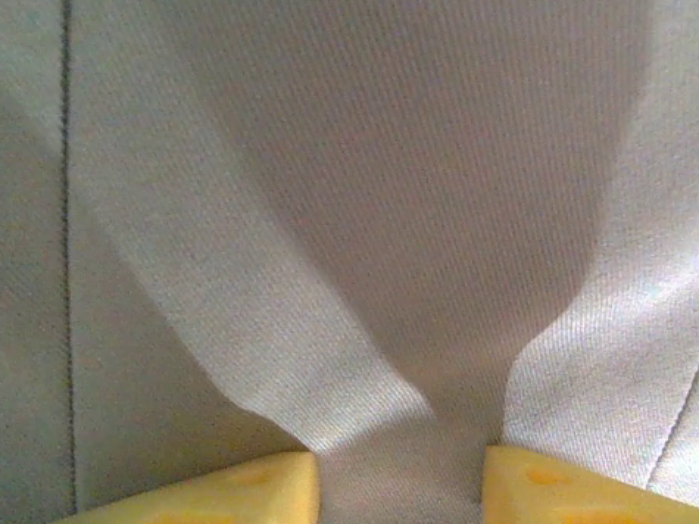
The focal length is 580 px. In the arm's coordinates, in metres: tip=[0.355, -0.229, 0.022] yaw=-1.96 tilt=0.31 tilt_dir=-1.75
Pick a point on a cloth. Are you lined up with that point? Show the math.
Cloth: at (401, 190)
Spot straight below the gripper: (395, 478)
Gap right in the image ≈ 0.001 m
Gap up in the image ≈ 0.048 m
Image right, in the arm's axes = (cos(yaw), sin(yaw)) = (cos(-1.96), sin(-1.96)) = (-0.379, -0.925)
Image up, in the arm's axes = (-sin(yaw), cos(yaw)) = (0.925, -0.379)
Move = gap right × image right + gap up × image up = 0.001 × (-0.379, -0.925) + 0.048 × (0.925, -0.379) = (0.044, -0.019) m
Target = tip + move = (0.355, -0.229) + (0.044, -0.019) = (0.399, -0.248) m
Distance to move = √(0.044² + (-0.019)²) = 0.048 m
Lined up (within 0.02 m)? 0.048 ≥ 0.02, so no
